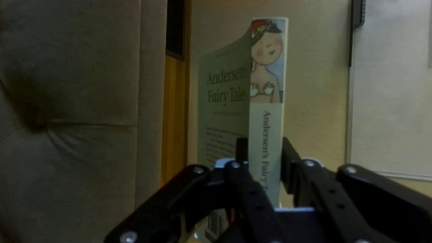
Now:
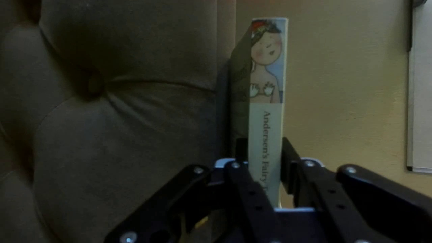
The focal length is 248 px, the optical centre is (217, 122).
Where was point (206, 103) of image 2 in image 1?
[123, 136]
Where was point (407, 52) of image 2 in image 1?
[348, 67]
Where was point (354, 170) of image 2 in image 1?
on the gripper
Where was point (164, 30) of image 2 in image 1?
[88, 88]
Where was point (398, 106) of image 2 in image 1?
[340, 114]
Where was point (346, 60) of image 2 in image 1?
[298, 72]
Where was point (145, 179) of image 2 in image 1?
[73, 192]
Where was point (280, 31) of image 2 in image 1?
moved
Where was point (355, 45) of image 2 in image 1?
[306, 59]
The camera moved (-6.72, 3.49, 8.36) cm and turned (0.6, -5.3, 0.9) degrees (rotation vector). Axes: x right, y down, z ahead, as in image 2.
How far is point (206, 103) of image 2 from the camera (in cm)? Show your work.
In image 1: (123, 136)
Lens distortion: small
Corrected for the turn = (123, 136) rotated by (-0.6, 5.3, -0.9) degrees = (149, 139)
Shift in x = 149 − 206 = -57 px
Pixels from centre = 149 − 217 = -68 px
Depth = (focal length × move right − pixels from centre × move ahead) / shift = (248 × (-6.72) − (-68) × 8.36) / (-57) = (-1666.56 − (-568.48)) / (-57) = -1098.08 / (-57) = 19.3 cm
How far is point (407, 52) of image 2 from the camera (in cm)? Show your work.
In image 1: (348, 67)
Lens distortion: small
Corrected for the turn = (348, 67) rotated by (-0.6, 5.3, -0.9) degrees = (378, 64)
Shift in x = 378 − 407 = -29 px
Pixels from centre = 378 − 217 = 161 px
Depth = (focal length × move right − pixels from centre × move ahead) / shift = (248 × (-6.72) − 161 × 8.36) / (-29) = (-1666.56 − 1345.96) / (-29) = -3012.52 / (-29) = 103.9 cm
